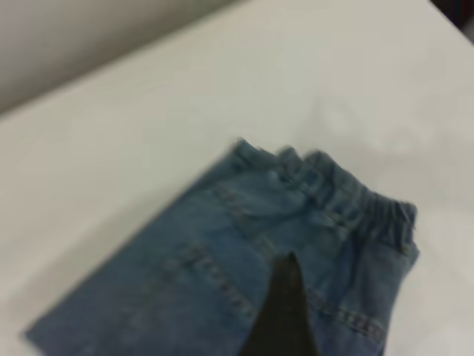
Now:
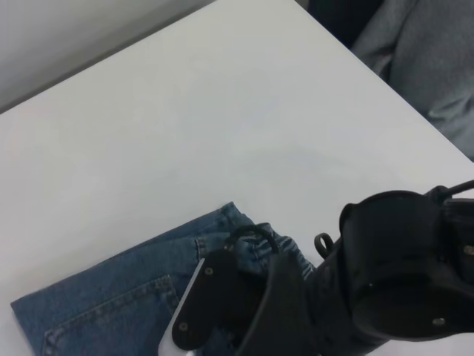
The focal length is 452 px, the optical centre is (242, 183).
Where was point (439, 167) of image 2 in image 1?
out of view
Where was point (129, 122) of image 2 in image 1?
[207, 98]
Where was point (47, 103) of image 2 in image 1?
[116, 70]
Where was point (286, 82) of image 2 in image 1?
[395, 65]
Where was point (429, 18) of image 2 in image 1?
out of view
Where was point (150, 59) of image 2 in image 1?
[236, 28]
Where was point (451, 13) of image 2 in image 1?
out of view
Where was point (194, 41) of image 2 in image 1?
[288, 11]
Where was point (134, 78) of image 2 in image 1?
[216, 49]
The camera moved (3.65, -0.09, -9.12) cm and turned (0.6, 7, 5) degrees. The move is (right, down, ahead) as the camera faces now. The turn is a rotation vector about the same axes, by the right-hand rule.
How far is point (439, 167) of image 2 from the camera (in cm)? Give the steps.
Same point in image 1: out of view, so can't triangulate
Depth by eye ≈ 62.3 cm
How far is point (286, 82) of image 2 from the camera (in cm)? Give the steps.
Same point in image 1: (395, 65)
Lens distortion: small
With the camera's turn undone = (395, 65) rotated by (-0.6, -7, -5) degrees = (325, 64)
Disparity in x = 325 − 286 = 39 px
Pixels from centre = 325 − 242 = 83 px
Depth = (focal length × move right − pixels from centre × move ahead) / disparity = (452 × 3.65 − 83 × (-9.12)) / 39 = (1649.8 − (-756.96)) / 39 = 2406.76 / 39 = 61.7 cm
